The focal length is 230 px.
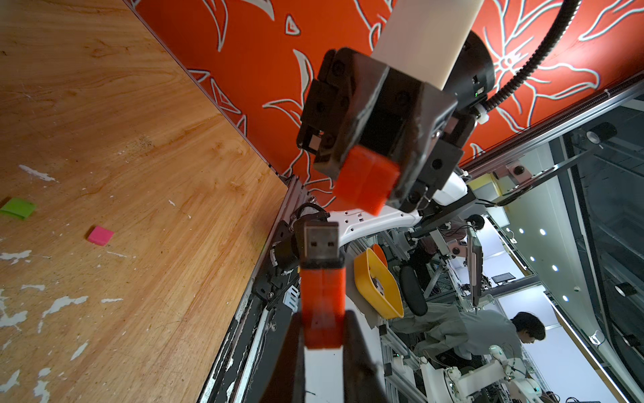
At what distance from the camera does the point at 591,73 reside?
1.758 ft

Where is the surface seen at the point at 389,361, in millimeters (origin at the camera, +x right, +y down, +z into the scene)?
(194, 476, 689)

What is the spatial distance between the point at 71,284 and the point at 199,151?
0.937ft

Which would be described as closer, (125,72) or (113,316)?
(113,316)

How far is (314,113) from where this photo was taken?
0.154m

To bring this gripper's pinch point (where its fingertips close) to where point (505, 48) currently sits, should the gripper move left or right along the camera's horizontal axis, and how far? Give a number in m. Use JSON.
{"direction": "right", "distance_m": 0.423}

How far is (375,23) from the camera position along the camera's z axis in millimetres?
529

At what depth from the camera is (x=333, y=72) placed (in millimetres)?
145

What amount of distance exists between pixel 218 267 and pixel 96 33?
17.18 inches

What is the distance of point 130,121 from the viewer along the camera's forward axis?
37.1cm

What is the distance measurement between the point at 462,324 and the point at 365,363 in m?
2.670

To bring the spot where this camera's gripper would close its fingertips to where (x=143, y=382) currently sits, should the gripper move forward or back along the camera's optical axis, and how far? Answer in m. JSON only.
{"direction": "forward", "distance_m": 0.151}

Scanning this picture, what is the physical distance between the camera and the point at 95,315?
239mm

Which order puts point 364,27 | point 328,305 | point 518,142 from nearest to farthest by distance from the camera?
point 328,305 → point 364,27 → point 518,142

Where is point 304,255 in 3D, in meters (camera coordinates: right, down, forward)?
(-0.008, 0.022, 0.089)

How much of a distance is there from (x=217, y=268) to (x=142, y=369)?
14.5 cm

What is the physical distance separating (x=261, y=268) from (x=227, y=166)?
226 millimetres

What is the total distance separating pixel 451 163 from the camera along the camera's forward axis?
17.2cm

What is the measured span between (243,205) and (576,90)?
33.20 inches

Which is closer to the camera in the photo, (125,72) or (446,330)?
(125,72)

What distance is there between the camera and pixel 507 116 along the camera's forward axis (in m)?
0.600

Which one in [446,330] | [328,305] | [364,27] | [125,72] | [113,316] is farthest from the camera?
[446,330]

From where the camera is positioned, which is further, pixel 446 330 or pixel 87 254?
pixel 446 330

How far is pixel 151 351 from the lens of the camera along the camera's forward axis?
10.33 inches

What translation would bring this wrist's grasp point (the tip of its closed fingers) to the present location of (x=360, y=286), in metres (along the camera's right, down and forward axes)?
(0.114, 0.229, 0.641)

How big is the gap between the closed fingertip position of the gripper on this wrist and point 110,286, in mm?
302

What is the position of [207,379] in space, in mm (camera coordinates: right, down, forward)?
(-156, 228, 298)
